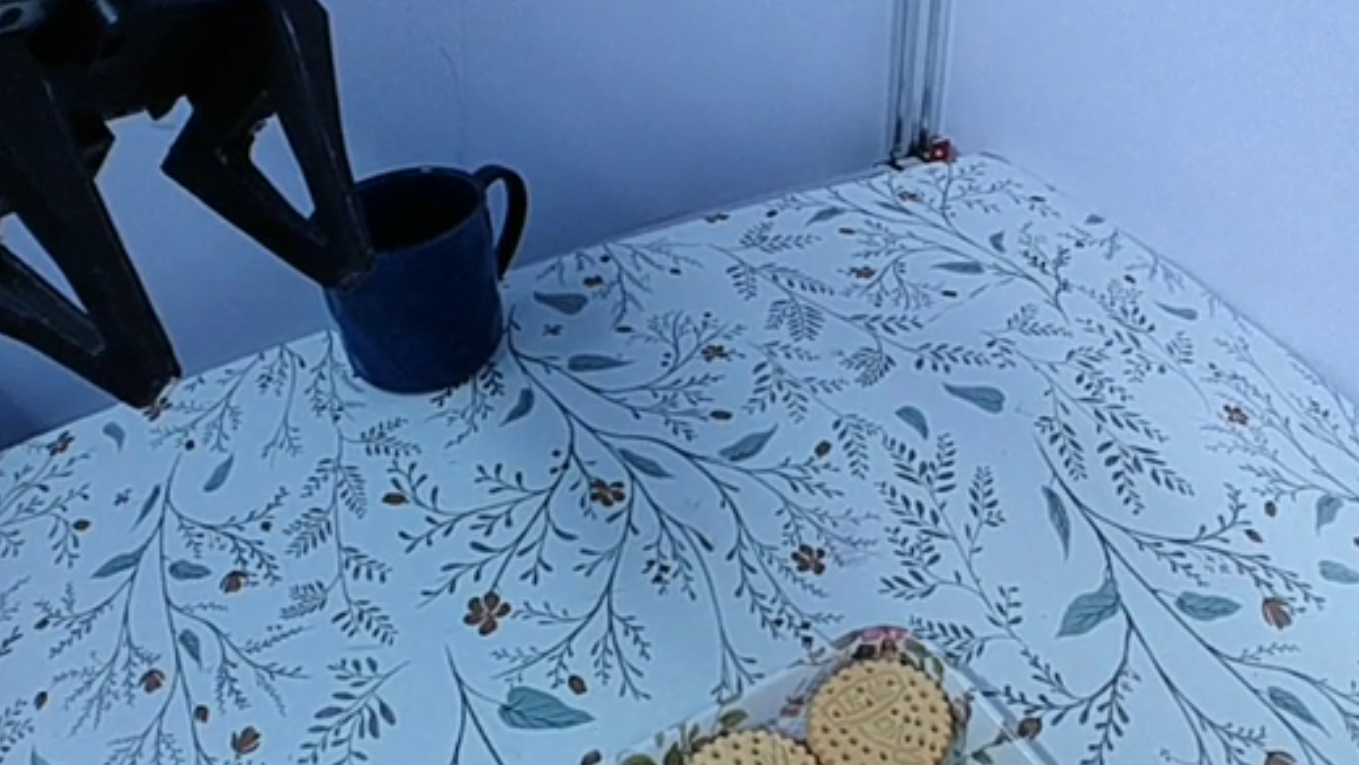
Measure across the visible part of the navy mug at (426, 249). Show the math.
Physical size ≈ 11.5 cm
Endpoints: (397, 392), (443, 169)
Size in the image = √((443 − 397)² + (392 − 169)²) = 228 px
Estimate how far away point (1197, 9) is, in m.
0.395
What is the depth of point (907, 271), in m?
0.489
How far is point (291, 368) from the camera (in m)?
0.460
